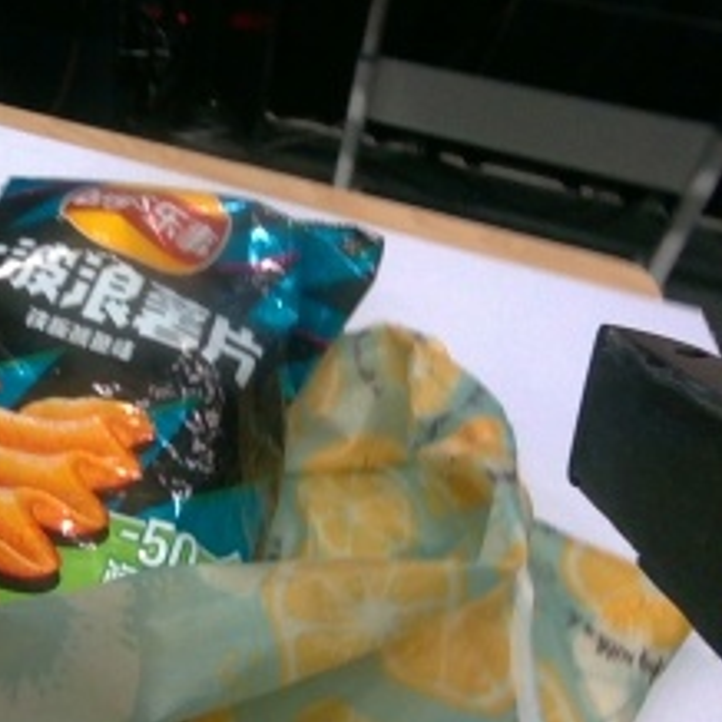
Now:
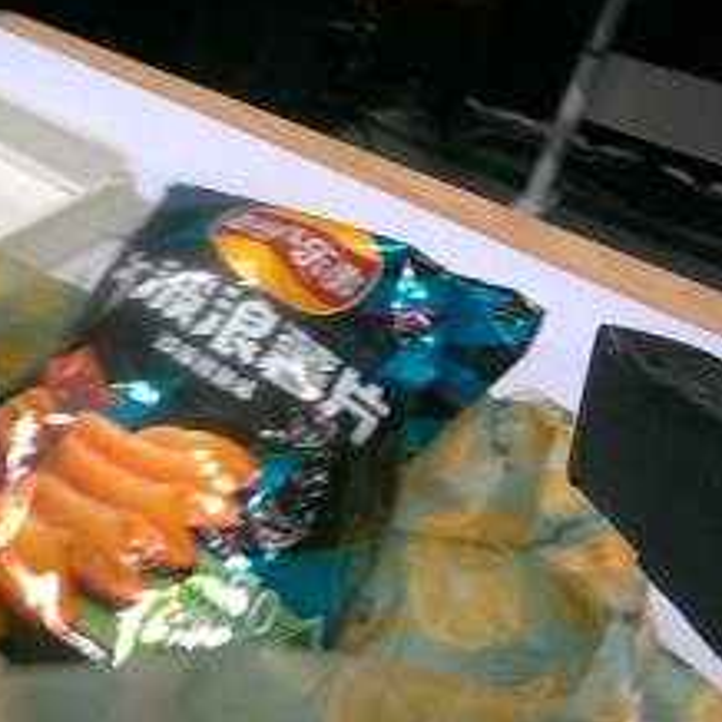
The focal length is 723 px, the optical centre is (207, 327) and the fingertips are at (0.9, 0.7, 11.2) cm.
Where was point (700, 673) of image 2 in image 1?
[567, 535]
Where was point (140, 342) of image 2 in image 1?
[9, 321]
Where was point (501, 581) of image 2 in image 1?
[390, 499]
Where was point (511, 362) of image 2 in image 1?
[362, 293]
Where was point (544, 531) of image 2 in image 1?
[420, 433]
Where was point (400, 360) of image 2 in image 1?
[264, 306]
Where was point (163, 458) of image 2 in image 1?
[53, 430]
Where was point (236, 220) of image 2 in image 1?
[83, 195]
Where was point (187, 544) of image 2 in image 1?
[94, 508]
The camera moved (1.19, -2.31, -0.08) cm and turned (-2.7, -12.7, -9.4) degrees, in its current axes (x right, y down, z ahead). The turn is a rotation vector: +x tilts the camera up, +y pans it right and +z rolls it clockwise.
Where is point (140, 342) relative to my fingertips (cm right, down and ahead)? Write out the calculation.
Same point in image 1: (9, 321)
Lens distortion: small
With the camera's turn undone = (9, 321) rotated by (2.7, 12.7, 9.4) degrees = (179, 269)
Disparity in y = 269 - 342 = -73 px
Pixels from centre = 269 - 327 = -58 px
Depth = (focal length · move down - pixels from centre · move ahead) / disparity = (723 · (-2.31) - (-58) · (-0.08)) / (-73) = (-1670.13 - 4.64) / (-73) = -1674.77 / (-73) = 22.9 cm
Right of the camera = (x - centre x) · depth / focal length = (140 - 207) · 22.9 / 723 = -2.1 cm
Down from the camera = (y - centre y) · depth / focal length = (342 - 327) · 22.9 / 723 = 0.5 cm
From the fingertips = (right, down, depth) - fingertips = (-2.1, 0.5, 22.9) - (0.9, 0.7, 11.2) = (-3.0, -0.2, 11.7) cm
Would closing now pinch that exact spot? no
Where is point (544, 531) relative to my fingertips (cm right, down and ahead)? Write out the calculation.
Same point in image 1: (420, 433)
Lens distortion: small
With the camera's turn undone = (420, 433) rotated by (2.7, 12.7, 9.4) degrees = (586, 457)
Disparity in y = 457 - 531 = -74 px
Pixels from centre = 457 - 327 = 130 px
Depth = (focal length · move down - pixels from centre · move ahead) / disparity = (723 · (-2.31) - 130 · (-0.08)) / (-74) = (-1670.13 - (-10.4)) / (-74) = -1659.73 / (-74) = 22.4 cm
Right of the camera = (x - centre x) · depth / focal length = (544 - 207) · 22.4 / 723 = 10.4 cm
Down from the camera = (y - centre y) · depth / focal length = (531 - 327) · 22.4 / 723 = 6.3 cm
From the fingertips = (right, down, depth) - fingertips = (10.4, 6.3, 22.4) - (0.9, 0.7, 11.2) = (9.5, 5.6, 11.2) cm
Would closing now pinch that exact spot? no
